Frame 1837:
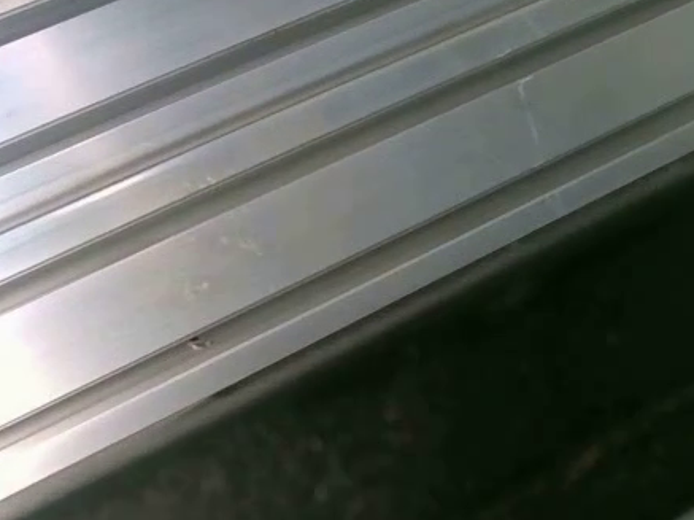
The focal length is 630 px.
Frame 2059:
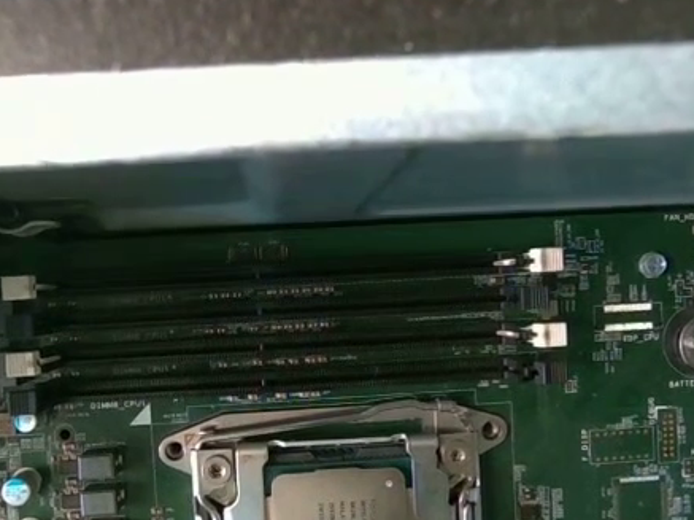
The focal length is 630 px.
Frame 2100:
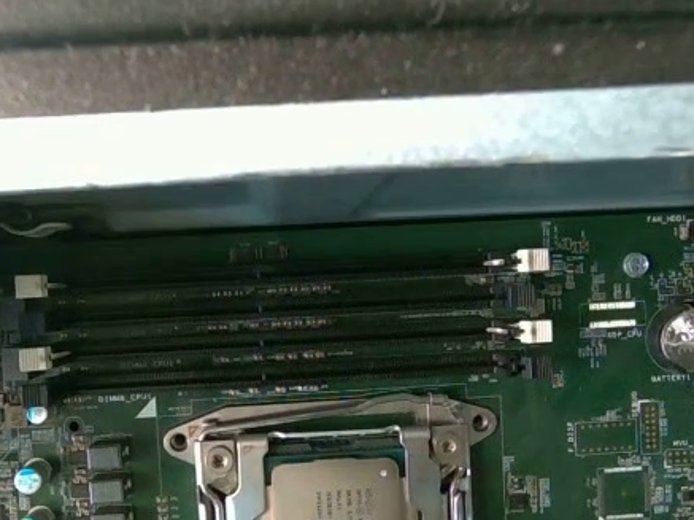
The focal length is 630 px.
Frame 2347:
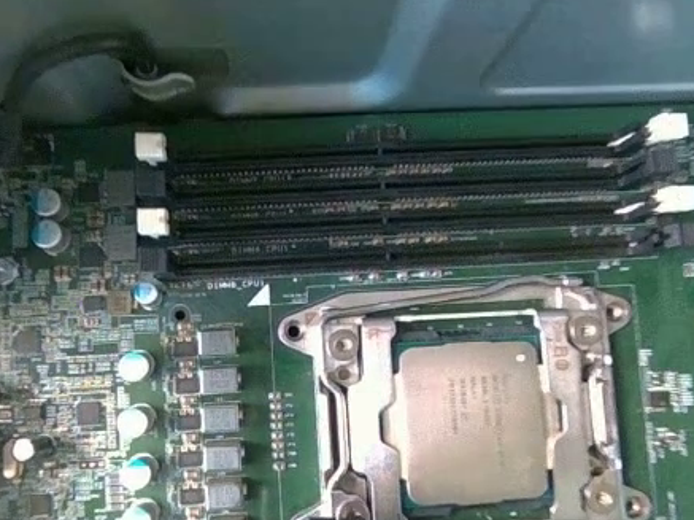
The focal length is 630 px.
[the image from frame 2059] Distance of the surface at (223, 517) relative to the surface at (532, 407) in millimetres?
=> 97
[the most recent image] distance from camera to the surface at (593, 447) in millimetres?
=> 177
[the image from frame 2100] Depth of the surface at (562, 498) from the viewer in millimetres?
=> 200
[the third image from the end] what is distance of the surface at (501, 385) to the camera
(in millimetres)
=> 190
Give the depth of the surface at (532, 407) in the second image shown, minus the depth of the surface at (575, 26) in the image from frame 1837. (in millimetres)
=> -45
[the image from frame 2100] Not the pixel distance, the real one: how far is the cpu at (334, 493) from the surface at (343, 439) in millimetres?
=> 16
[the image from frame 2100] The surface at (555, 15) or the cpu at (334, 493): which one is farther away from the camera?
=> cpu at (334, 493)
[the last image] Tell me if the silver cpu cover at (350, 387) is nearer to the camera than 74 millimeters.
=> No.
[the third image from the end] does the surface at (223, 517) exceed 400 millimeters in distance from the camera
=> No.
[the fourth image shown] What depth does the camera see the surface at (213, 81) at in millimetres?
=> 173
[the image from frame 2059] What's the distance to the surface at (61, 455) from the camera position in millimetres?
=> 176
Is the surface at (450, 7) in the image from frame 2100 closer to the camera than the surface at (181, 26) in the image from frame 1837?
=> Yes.
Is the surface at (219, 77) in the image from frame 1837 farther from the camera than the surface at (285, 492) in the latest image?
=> Yes.
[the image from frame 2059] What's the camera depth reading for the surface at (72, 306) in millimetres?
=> 176
